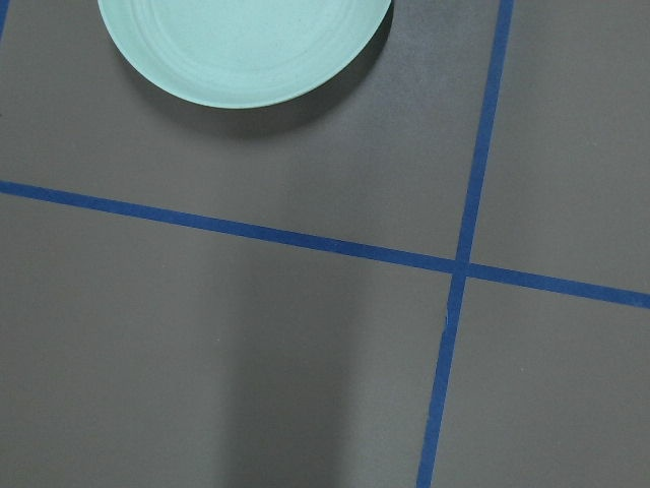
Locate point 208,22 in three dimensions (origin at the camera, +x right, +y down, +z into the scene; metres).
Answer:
(-0.090, -0.170, 0.362)

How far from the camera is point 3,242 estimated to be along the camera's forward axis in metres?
0.375

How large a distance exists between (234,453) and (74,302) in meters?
0.170

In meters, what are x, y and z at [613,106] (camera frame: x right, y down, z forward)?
(0.207, -0.098, 0.335)

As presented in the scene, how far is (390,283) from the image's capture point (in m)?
0.344

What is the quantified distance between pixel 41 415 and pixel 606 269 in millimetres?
438

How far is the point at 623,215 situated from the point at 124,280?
37.1cm

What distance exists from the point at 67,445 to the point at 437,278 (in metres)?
0.311

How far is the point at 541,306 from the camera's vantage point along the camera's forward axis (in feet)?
1.093

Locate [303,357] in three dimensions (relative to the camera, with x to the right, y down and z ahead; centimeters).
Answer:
(-1.6, 8.5, 34.8)

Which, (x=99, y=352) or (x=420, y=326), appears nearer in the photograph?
(x=420, y=326)

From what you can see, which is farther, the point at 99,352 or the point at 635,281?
the point at 99,352

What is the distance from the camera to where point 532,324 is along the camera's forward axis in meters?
0.333

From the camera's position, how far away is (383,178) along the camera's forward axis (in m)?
0.348

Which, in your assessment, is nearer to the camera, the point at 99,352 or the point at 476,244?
the point at 476,244

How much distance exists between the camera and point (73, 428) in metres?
0.362

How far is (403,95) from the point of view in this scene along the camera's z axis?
1.147 ft

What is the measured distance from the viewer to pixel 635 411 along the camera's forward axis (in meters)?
0.324

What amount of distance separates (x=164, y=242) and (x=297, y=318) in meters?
0.119

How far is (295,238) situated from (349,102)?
11.1 cm

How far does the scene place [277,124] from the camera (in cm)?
35.7
